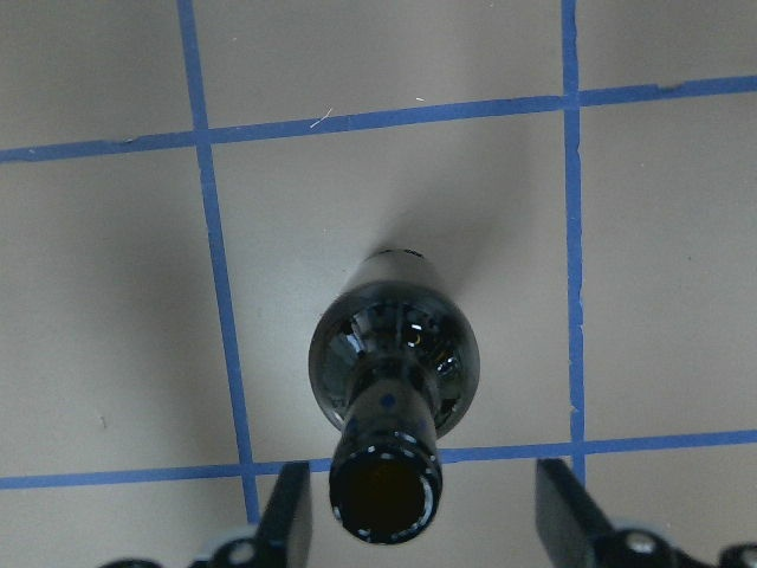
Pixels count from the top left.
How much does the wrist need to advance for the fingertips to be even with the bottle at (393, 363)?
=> about 1.6 inches
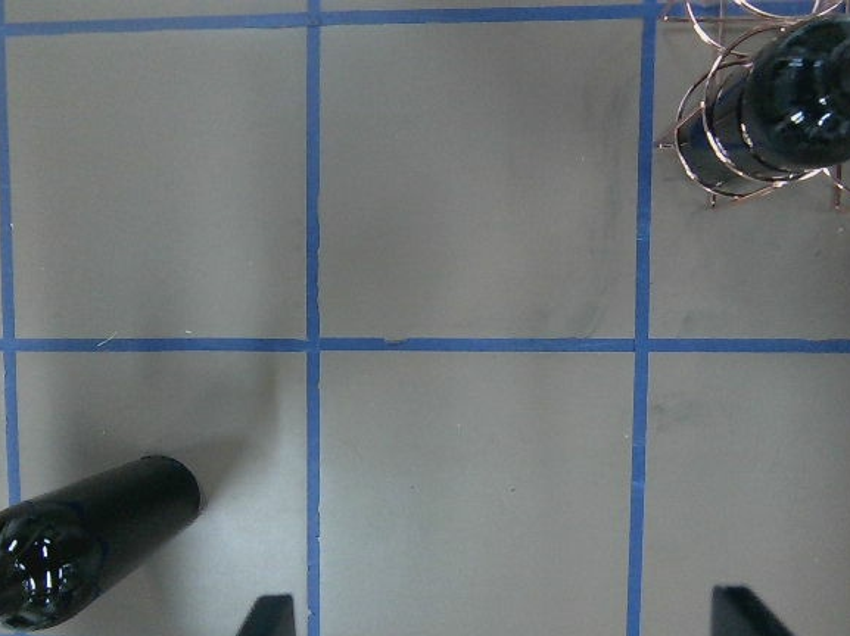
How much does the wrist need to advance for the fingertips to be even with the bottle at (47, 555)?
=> about 8.0 inches
